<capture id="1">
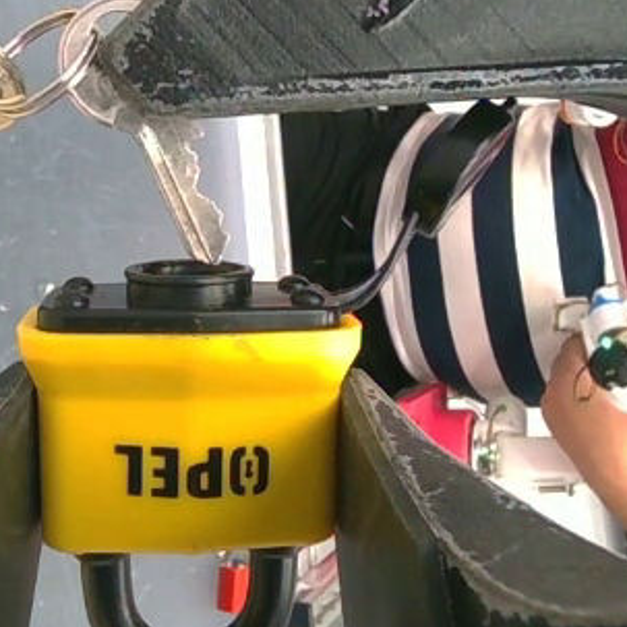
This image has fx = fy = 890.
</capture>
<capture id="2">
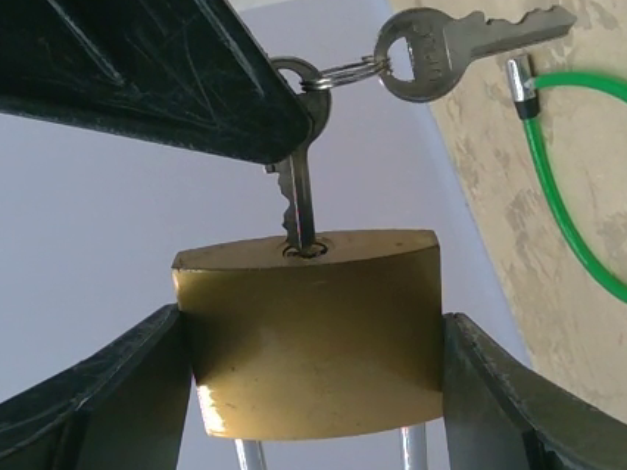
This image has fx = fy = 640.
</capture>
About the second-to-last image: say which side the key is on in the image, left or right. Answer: Left
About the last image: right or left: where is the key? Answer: Right
